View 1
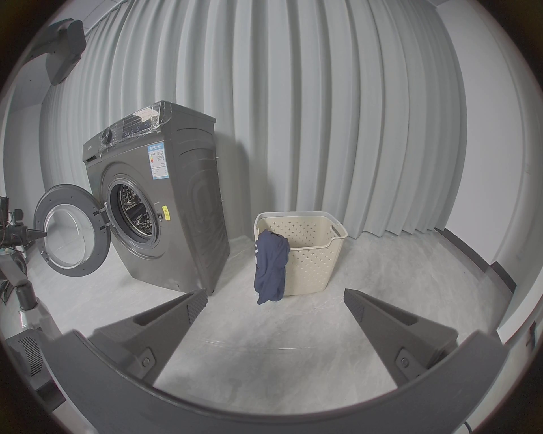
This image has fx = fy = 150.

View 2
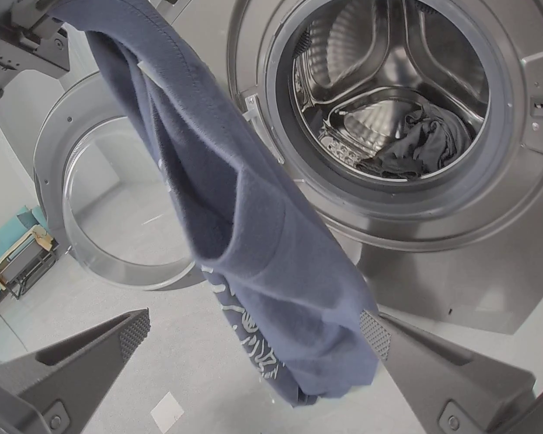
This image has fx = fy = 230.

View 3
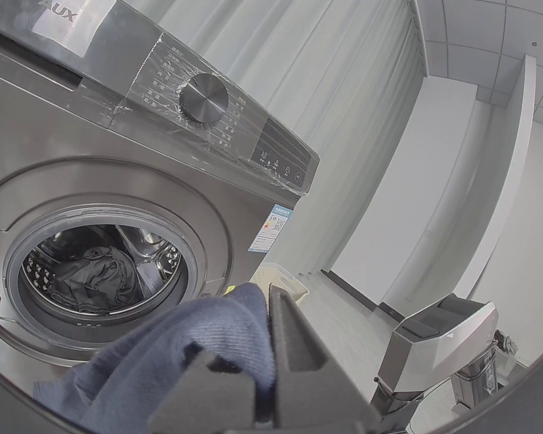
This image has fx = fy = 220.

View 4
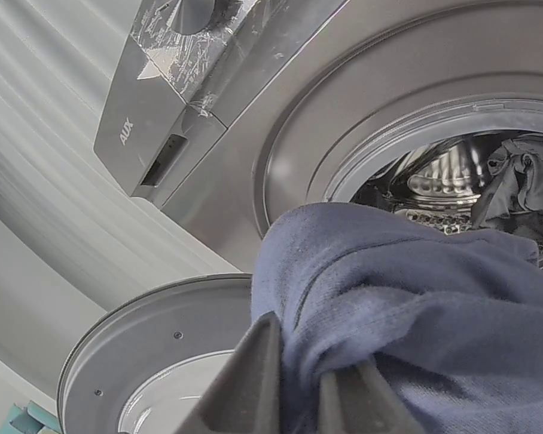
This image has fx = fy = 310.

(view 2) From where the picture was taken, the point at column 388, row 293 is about 0.46 m away.
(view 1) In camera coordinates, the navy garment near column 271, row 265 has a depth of 0.48 m.
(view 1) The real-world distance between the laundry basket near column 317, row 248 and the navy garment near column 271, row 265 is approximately 0.19 m.
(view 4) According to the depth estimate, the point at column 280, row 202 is 0.32 m from the camera.
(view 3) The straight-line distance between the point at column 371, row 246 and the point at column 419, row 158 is 1.17 m.
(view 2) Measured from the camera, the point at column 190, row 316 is 0.72 m away.
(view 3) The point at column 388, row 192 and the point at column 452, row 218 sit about 0.85 m from each other.
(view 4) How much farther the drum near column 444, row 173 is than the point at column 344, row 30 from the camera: 0.38 m.
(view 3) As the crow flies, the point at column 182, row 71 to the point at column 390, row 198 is 2.62 m.
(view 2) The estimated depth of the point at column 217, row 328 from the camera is 0.65 m.
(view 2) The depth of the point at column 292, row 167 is 0.40 m.
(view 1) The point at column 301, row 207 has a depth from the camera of 1.02 m.
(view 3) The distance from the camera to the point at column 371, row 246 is 2.42 m.
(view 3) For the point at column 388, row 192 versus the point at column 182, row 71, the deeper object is the point at column 388, row 192.
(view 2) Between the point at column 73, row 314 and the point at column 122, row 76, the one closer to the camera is the point at column 122, row 76.
